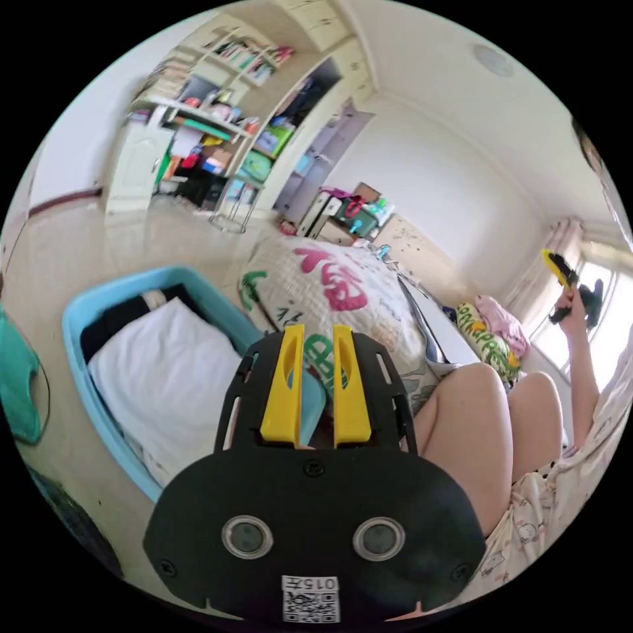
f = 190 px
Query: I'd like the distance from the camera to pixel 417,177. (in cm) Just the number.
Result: 244
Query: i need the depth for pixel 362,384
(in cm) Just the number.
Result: 8
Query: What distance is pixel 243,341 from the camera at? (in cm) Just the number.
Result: 52
